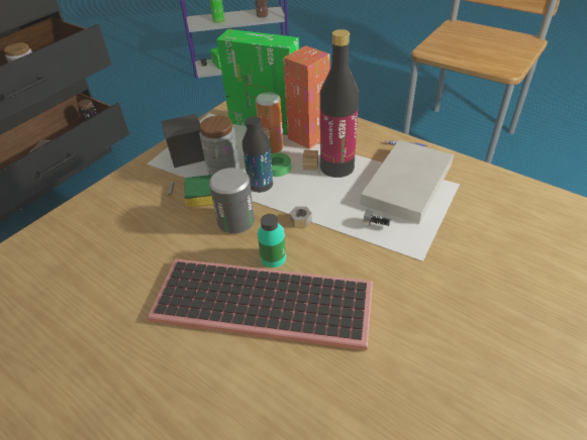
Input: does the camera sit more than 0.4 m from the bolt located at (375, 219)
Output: Yes.
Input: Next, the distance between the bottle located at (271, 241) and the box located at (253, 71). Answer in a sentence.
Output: The Euclidean distance from the bottle located at (271, 241) to the box located at (253, 71) measures 0.460 m.
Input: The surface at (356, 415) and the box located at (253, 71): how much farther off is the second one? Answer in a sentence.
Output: The box located at (253, 71) is more remote from the camera than the surface at (356, 415) by 0.419 m.
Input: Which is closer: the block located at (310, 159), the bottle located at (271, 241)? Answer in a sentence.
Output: Between the block located at (310, 159) and the bottle located at (271, 241), the one more in the foreground is the bottle.
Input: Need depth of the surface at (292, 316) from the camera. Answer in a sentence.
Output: The camera sees the surface at (292, 316) at a depth of 0.778 m.
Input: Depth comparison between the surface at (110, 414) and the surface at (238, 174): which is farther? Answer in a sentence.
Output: Of the surface at (110, 414) and the surface at (238, 174), the more distant from the viewpoint is the surface at (238, 174).
